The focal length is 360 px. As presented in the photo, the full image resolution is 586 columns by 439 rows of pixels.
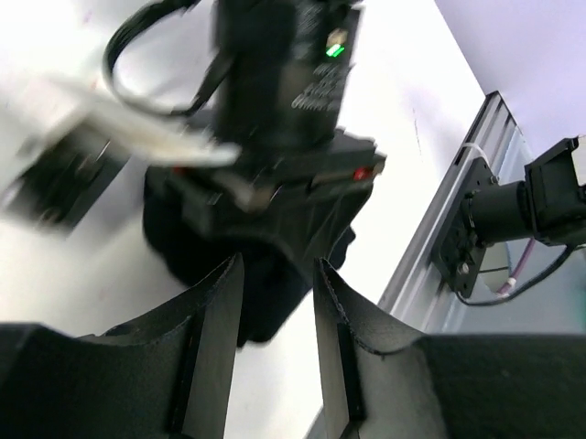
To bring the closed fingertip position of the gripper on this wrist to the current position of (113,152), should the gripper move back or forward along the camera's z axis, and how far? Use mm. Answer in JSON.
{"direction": "back", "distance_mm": 33}

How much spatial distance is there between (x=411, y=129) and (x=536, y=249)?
290 millimetres

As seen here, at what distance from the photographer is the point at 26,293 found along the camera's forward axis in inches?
6.40

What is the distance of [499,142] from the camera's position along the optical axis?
546mm

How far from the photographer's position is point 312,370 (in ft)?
0.82

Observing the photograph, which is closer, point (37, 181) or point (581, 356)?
point (581, 356)

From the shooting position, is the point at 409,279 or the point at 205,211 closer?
the point at 205,211

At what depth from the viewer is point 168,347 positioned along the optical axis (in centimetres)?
6.2

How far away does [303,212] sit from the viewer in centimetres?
17.7

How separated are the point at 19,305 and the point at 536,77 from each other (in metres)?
0.68

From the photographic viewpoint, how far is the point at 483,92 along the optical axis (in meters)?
0.60

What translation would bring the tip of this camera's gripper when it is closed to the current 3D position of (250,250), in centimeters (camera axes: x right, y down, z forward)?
(-2.0, 0.0, 7.4)

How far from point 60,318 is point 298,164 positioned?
0.14m

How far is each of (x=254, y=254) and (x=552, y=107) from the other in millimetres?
588

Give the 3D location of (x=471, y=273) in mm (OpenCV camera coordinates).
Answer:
(195, 56, 387)

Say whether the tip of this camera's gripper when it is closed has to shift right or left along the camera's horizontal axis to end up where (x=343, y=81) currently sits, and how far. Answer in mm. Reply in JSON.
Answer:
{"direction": "right", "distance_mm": 28}

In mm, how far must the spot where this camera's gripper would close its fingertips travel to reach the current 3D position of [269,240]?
16

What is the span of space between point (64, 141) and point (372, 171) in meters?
0.13

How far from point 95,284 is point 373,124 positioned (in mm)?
283

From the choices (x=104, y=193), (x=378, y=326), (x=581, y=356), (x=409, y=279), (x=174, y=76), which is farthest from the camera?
(x=409, y=279)

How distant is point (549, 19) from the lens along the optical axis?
0.49m

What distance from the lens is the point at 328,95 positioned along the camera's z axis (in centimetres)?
14.4

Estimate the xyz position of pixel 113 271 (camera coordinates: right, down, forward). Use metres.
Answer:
(-0.094, 0.026, 0.187)

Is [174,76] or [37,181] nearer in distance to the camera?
[37,181]

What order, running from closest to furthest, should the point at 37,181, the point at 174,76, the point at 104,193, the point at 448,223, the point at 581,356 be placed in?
the point at 581,356 < the point at 37,181 < the point at 104,193 < the point at 174,76 < the point at 448,223

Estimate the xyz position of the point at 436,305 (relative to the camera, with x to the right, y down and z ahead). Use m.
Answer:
(0.143, 0.082, 0.353)

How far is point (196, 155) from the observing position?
124mm
